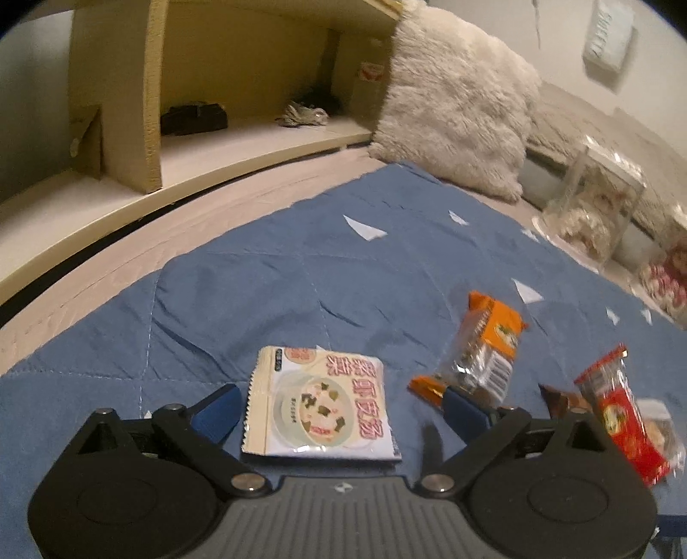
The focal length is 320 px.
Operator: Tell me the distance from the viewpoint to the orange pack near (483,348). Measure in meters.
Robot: Roughly 0.185m from the viewpoint.
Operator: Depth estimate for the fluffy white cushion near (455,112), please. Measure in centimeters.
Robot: 45.5cm or so.
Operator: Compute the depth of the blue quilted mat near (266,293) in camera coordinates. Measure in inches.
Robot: Somewhere near 7.7in.
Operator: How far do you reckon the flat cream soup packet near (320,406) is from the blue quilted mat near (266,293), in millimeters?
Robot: Straight line: 86mm.
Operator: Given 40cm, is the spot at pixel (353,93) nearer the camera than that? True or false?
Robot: false
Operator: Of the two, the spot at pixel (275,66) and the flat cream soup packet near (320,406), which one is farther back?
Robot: The spot at pixel (275,66).
